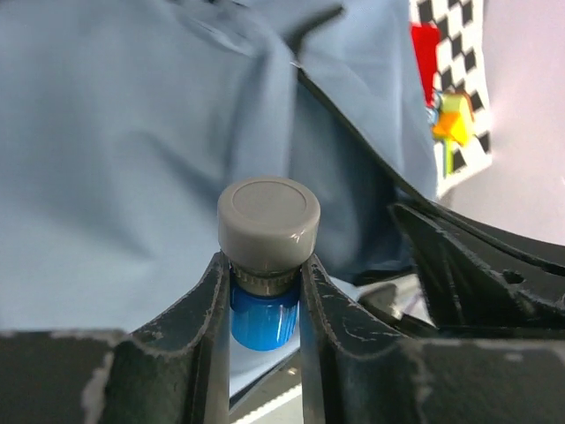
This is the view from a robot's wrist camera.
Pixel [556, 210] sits 63.4 cm from the camera.
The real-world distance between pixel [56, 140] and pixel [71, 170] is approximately 1.7 cm.
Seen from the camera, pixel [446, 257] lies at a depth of 21.9 cm.
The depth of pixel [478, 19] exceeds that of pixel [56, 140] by 44.3 cm.
